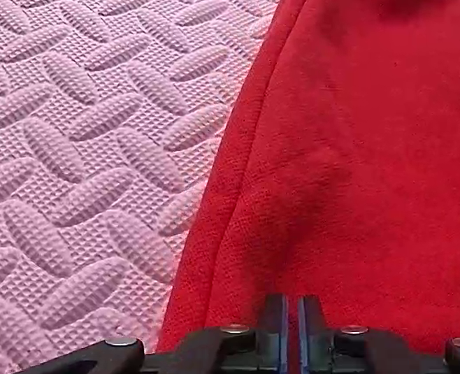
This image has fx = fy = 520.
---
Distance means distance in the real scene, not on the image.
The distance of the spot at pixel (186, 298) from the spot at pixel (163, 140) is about 76 millimeters.
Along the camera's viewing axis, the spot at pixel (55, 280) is 165 millimeters out.
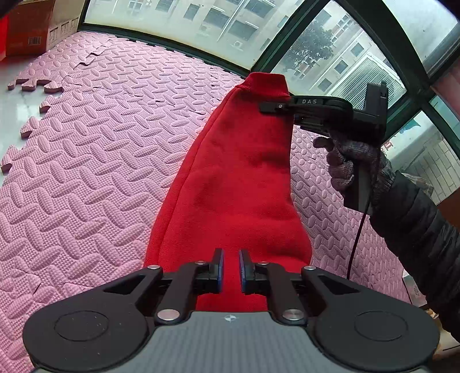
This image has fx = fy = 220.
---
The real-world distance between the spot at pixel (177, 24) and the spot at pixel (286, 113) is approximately 449 millimeters.
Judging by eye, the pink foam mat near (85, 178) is 182 millimeters from the camera.
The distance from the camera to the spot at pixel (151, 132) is 261 millimeters.
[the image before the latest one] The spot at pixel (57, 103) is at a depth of 202 millimeters.
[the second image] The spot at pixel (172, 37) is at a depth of 457 millimeters.
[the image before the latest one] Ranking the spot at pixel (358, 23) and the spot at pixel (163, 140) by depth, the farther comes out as the spot at pixel (358, 23).
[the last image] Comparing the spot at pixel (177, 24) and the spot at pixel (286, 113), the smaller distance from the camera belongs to the spot at pixel (286, 113).
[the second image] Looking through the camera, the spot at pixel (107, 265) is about 154 millimeters away.
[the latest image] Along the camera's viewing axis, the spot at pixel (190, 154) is 242 millimeters out.
